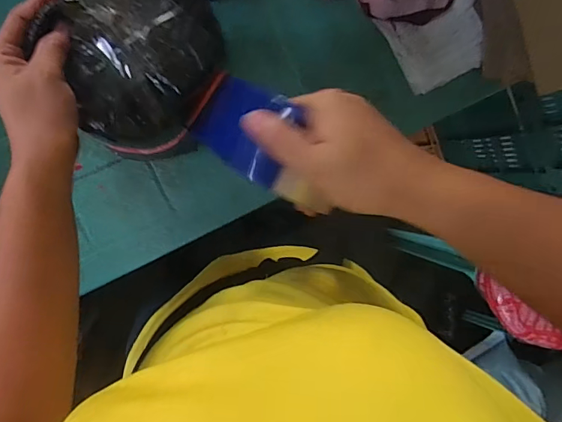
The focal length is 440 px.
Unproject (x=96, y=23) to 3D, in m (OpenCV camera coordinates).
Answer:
(-0.139, -0.142, 0.313)

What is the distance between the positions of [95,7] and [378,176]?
0.242 metres

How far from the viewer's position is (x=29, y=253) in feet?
0.946

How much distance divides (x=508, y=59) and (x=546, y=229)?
0.392 m

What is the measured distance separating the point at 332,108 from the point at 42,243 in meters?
0.218

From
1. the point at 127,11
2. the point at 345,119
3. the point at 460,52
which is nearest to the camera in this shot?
the point at 345,119

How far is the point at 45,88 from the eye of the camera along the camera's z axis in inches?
11.17

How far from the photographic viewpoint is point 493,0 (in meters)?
0.587

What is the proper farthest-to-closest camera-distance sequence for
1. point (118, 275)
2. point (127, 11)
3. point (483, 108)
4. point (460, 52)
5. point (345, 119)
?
1. point (483, 108)
2. point (460, 52)
3. point (118, 275)
4. point (127, 11)
5. point (345, 119)

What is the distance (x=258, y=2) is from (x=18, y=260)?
428 mm

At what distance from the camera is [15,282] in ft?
0.932

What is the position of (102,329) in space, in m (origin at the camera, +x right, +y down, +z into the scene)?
(-0.227, 0.150, 0.536)

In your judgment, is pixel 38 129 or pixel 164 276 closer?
pixel 38 129

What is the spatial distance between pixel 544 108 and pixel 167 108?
690 millimetres

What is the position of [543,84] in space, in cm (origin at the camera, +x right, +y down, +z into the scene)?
(30.8, -15.0, 55.3)

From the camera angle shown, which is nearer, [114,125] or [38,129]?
[38,129]

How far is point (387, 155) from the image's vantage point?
0.264m

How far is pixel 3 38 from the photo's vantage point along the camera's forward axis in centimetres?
29.4

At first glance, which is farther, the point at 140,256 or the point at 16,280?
the point at 140,256

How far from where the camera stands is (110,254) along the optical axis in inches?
21.05

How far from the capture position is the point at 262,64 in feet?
1.837

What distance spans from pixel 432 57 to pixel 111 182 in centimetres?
44.8

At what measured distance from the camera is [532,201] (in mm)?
271
